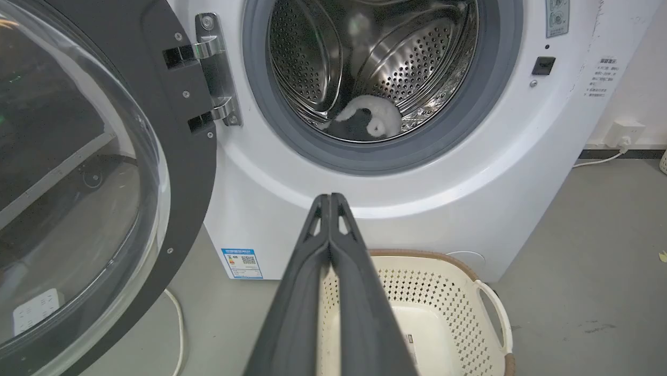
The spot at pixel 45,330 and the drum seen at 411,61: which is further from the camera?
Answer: The drum seen at 411,61
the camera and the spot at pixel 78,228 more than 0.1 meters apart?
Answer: Yes
